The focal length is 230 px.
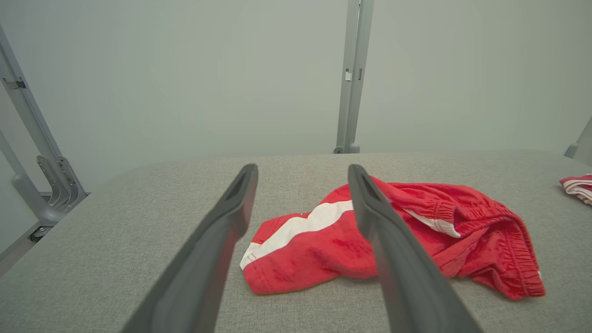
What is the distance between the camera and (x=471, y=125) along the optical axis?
31.79 inches

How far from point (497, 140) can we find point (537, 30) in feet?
1.247

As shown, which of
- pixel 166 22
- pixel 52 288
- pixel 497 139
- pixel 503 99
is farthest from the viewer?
pixel 497 139

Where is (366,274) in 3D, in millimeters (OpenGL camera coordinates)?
(69, -112, -219)

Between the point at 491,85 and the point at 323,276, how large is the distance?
89.2 cm

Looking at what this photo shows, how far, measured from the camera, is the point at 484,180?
1.289 ft

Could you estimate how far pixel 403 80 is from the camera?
2.363ft

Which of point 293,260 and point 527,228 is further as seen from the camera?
point 527,228

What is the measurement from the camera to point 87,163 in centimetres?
77.1

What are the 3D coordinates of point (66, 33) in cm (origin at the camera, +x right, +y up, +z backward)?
(-62.5, 34.4, -57.9)

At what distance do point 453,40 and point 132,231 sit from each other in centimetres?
91.0

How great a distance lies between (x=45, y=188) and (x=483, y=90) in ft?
5.274

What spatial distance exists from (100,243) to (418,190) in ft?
1.344

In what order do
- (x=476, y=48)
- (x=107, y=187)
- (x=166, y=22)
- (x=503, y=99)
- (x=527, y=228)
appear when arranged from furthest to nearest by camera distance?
(x=503, y=99), (x=476, y=48), (x=166, y=22), (x=107, y=187), (x=527, y=228)

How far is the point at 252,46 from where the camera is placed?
63.6 centimetres

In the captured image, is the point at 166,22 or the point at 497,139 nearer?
the point at 166,22

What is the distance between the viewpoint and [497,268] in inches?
8.42

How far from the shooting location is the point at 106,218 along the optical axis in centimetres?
32.5

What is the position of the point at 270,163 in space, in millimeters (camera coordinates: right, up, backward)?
(-49, -8, -453)

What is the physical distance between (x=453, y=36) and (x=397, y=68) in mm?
184

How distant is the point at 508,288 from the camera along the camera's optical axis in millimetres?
214

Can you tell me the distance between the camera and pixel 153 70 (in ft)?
2.124

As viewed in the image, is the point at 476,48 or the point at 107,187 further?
the point at 476,48
